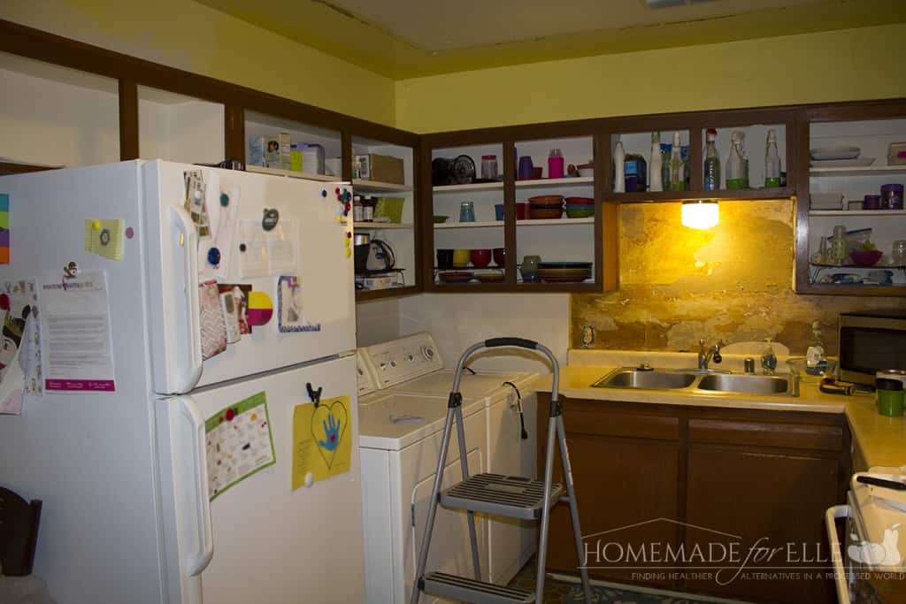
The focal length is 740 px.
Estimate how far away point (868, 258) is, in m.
3.271
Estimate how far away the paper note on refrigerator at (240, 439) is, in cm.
187.1
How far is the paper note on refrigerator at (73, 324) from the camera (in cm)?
177.8
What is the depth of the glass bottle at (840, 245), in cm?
332.8
